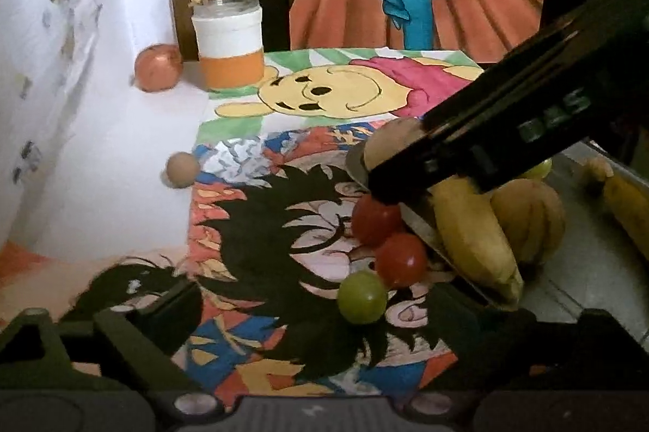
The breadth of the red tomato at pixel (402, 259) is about 3 cm.
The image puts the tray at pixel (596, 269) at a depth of 21 cm.
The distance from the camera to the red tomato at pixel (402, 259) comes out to 20 cm.
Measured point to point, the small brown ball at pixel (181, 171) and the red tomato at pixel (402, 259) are 18 cm apart.
